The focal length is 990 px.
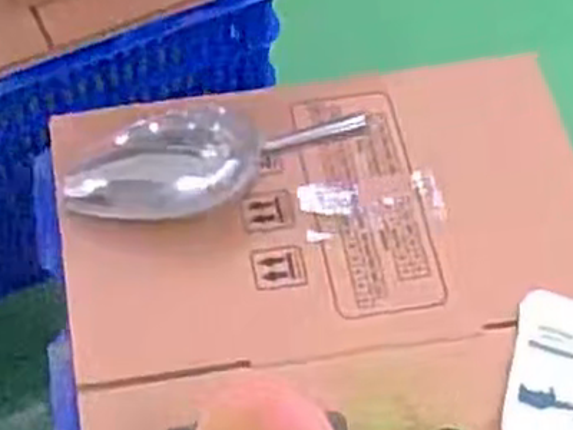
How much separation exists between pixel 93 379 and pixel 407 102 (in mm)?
345

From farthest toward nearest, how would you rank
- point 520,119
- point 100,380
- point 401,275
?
point 520,119, point 401,275, point 100,380

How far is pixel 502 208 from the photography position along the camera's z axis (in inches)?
31.40

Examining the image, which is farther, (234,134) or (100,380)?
(234,134)

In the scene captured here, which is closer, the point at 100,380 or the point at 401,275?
the point at 100,380

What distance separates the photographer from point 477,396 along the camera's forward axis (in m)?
0.708

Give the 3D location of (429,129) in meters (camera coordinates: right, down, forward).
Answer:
(0.116, -0.069, 0.820)

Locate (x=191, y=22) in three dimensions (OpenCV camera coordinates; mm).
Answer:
(-88, -177, 915)

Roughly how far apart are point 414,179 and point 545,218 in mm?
107

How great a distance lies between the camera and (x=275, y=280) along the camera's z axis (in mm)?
750

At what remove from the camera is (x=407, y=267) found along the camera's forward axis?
76.4 centimetres

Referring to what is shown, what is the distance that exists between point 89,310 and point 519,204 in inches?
13.70

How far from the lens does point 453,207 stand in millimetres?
793

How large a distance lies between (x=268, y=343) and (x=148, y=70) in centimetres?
32.3

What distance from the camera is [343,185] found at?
78.9 cm

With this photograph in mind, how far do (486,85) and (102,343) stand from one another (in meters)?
0.386

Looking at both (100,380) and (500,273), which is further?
(500,273)

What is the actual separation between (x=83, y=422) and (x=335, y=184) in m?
0.270

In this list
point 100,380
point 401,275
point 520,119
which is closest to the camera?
point 100,380

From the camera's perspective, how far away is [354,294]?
747mm

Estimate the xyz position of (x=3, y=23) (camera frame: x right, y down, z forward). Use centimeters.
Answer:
(-24.2, -16.4, 84.0)

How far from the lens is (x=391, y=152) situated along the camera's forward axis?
2.639 feet

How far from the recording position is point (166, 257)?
0.751 metres
